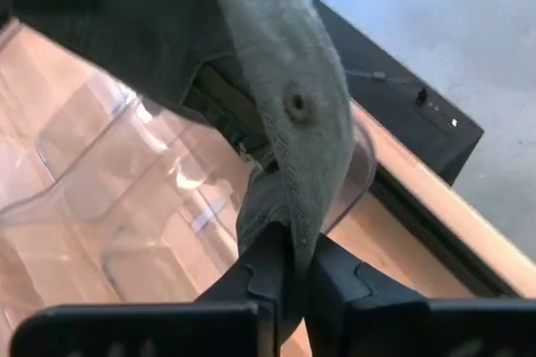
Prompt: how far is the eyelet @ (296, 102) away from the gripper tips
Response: Around 0.045 m

